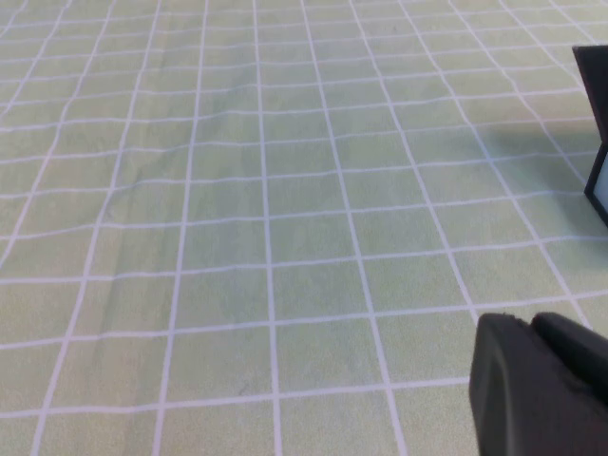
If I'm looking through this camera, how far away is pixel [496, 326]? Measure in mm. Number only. 104
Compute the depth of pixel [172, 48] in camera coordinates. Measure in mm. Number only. 521
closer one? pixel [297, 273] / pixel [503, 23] pixel [297, 273]
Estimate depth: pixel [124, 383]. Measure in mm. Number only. 257
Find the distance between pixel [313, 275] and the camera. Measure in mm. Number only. 302
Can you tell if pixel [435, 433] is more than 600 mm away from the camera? no
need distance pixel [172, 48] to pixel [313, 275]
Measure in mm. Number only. 315
